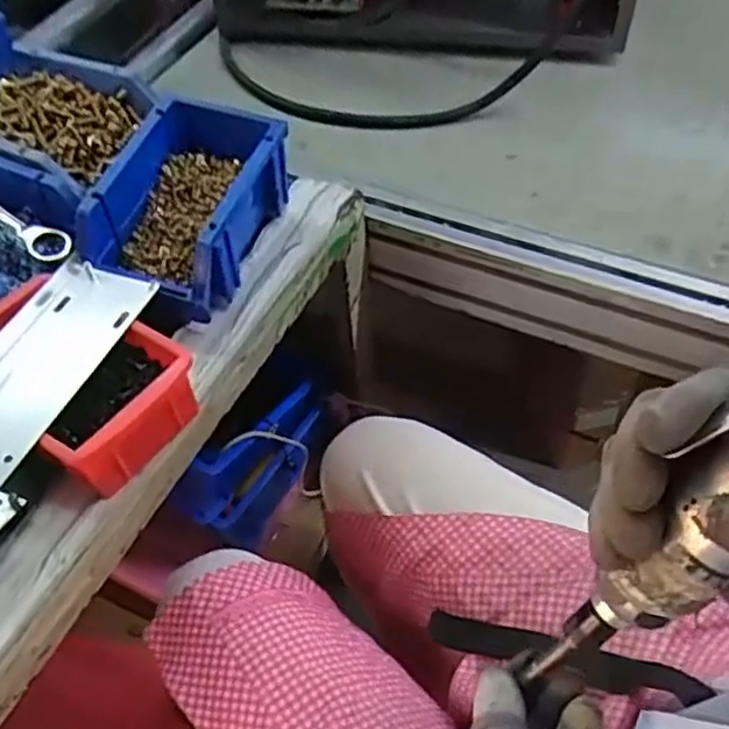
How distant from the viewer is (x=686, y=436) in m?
0.275

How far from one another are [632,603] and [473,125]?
1.769 feet

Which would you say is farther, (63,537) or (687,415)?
(63,537)

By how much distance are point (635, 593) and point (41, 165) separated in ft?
1.627

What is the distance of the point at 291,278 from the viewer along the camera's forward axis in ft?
1.924

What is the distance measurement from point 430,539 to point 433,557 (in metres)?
0.013

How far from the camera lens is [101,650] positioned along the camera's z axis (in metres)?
0.757

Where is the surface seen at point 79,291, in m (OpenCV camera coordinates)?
(-0.188, -0.047, 0.503)

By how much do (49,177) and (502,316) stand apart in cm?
38.3

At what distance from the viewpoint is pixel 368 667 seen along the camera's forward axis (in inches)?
20.22

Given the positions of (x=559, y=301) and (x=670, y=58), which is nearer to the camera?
(x=559, y=301)

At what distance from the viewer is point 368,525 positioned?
60.5cm

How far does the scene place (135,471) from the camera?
1.518 feet

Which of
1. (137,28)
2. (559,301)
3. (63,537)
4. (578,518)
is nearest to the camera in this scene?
(63,537)

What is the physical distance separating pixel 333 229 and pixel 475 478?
23.3 cm

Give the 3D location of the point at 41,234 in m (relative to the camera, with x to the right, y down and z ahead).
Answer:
(-0.237, -0.094, 0.562)

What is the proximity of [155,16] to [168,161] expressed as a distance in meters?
1.078

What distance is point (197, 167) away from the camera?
23.91 inches

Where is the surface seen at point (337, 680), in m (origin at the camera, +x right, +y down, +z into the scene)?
(-0.018, 0.211, 0.486)

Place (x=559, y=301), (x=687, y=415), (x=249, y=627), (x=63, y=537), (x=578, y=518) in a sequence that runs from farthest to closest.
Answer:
(x=559, y=301)
(x=578, y=518)
(x=249, y=627)
(x=63, y=537)
(x=687, y=415)

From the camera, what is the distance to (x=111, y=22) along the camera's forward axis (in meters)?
1.558

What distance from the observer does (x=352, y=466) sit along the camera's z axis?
61.5 cm

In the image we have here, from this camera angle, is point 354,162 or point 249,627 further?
point 354,162
